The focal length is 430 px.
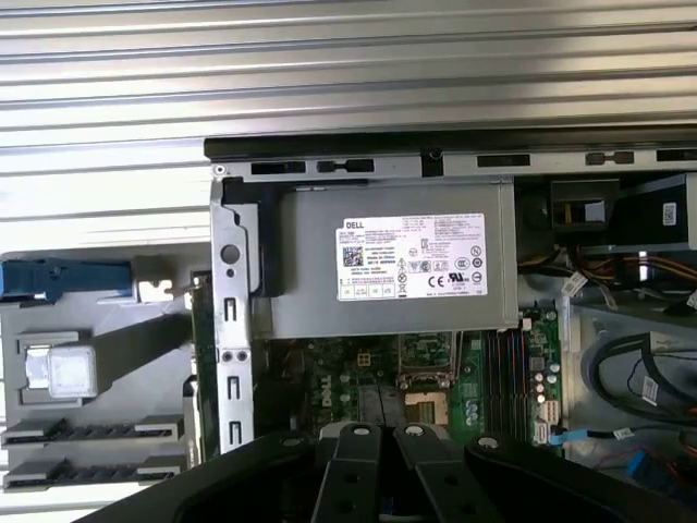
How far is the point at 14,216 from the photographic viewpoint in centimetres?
37.6

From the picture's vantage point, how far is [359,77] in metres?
0.38

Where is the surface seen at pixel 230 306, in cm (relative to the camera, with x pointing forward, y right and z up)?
(20.8, -5.8, -1.9)

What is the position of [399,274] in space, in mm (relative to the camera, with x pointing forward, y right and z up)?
(224, 26, -4)

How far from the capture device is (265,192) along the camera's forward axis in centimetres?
21.2

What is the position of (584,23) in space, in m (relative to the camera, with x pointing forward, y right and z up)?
(0.378, 0.209, 0.216)

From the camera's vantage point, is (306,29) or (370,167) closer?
(370,167)

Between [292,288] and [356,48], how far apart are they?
0.26 m

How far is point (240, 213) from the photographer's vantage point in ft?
0.69

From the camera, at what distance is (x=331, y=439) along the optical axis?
11.7 cm

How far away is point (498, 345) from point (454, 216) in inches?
7.17

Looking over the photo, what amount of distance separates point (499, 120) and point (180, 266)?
1.006ft

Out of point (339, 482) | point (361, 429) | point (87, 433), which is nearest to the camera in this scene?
point (339, 482)

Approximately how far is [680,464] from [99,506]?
0.52m

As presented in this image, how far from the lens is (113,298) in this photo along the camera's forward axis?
0.34m

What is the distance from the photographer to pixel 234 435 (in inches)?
8.18

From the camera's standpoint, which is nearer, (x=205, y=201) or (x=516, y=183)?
(x=516, y=183)

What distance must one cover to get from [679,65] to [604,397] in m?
0.30

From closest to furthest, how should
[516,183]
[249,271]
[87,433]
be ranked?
[249,271], [516,183], [87,433]

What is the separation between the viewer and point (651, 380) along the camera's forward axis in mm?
380

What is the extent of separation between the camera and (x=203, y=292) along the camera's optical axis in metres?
0.31

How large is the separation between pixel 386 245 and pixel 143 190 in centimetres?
25.8

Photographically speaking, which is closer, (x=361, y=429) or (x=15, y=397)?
(x=361, y=429)
